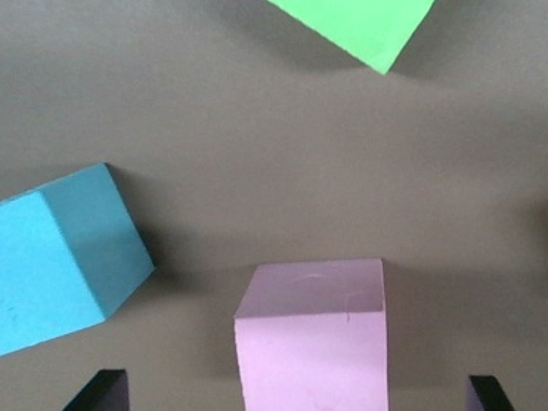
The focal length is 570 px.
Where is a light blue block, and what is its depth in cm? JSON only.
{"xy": [37, 256], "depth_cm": 23.4}
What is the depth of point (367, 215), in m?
0.288
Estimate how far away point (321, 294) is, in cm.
25.5
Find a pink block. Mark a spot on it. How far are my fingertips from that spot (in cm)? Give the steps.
Where the fingertips would meet: pixel (298, 403), depth ≈ 16.4 cm
Pink block: pixel (312, 349), depth ≈ 23.9 cm
Ahead = object depth − fingertip depth = 23.9 − 16.4 = 7.5 cm
Right of the fingertips ≈ 0.1 cm
Down from the fingertips ≈ 0.6 cm
Straight-line distance = √(ahead² + right² + down²) = √(7.5² + 0.1² + 0.6²) = 7.5 cm
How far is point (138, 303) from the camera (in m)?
0.304
